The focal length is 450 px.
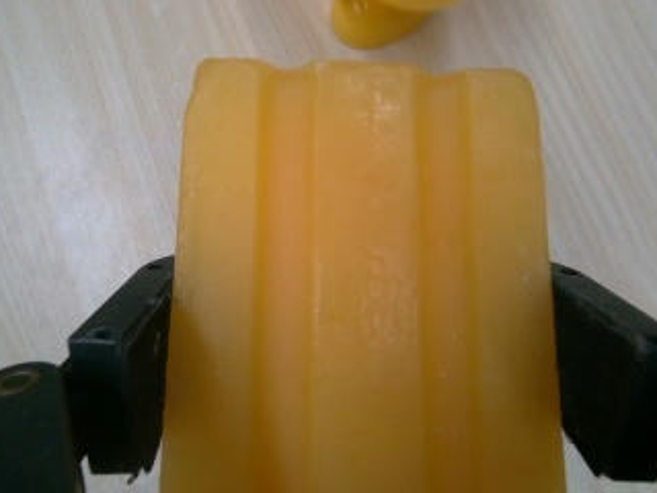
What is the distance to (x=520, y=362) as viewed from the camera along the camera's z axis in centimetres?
7.7

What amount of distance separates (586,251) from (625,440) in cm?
12.2

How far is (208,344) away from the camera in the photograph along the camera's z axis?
0.074 metres

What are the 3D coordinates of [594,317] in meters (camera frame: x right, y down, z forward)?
(0.042, 0.011, 0.071)

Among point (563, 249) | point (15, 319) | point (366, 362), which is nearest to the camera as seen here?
point (366, 362)

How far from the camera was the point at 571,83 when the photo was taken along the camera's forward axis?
18.5cm

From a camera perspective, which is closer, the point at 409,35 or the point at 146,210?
the point at 146,210

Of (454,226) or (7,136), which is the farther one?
(7,136)

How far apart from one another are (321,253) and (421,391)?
0.028 metres

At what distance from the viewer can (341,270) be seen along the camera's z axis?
0.076 metres

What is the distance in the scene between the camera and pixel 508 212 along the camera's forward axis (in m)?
0.080

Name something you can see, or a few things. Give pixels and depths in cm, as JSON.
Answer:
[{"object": "soap bar", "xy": [366, 278], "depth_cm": 7.6}]

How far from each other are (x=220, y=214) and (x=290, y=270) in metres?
0.016

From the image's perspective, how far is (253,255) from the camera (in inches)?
3.03

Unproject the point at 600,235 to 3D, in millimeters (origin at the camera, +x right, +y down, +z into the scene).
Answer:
(104, -4, 174)

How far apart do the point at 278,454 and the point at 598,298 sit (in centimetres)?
5.8

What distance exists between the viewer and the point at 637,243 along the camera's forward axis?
175 millimetres

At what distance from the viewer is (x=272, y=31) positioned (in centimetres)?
17.9
